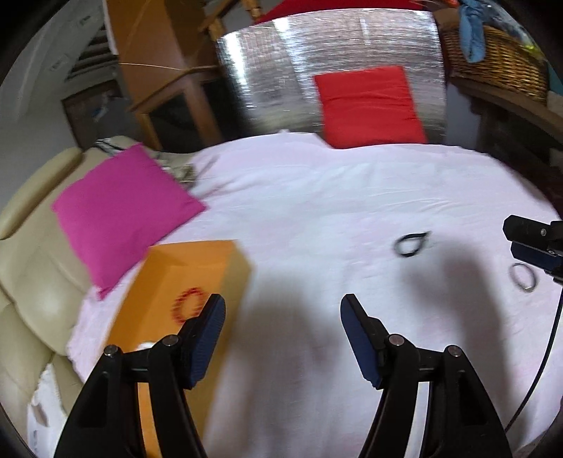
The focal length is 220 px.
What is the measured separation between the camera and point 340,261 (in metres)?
0.30

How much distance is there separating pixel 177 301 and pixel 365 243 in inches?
12.08

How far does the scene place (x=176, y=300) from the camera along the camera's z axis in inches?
12.26

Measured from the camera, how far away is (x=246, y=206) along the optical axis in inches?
19.61

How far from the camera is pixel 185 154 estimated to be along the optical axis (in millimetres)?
830

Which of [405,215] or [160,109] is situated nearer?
[405,215]

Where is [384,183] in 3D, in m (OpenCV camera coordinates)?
(0.219, -0.123, 0.410)

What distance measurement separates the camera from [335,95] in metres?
0.70

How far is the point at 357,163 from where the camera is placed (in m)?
0.51

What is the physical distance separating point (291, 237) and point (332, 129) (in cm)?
55.7

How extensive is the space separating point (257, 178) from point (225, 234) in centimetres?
23.0

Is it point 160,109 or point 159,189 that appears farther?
point 160,109

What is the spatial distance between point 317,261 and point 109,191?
21.61 inches

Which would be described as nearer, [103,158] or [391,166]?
[391,166]

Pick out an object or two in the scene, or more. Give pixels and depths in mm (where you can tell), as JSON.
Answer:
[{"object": "red bead bracelet", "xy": [188, 305]}, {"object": "cream sofa", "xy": [32, 275]}, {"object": "black cable", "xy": [549, 352]}, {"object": "pink cushion", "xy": [120, 208], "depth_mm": 432}, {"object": "wicker basket", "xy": [493, 60]}, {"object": "white bedcover", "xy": [334, 183], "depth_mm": 462}]

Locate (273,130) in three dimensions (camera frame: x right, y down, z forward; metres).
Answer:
(-0.036, -0.555, 0.978)

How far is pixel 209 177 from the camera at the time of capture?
2.056 feet

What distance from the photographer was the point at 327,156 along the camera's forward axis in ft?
1.89
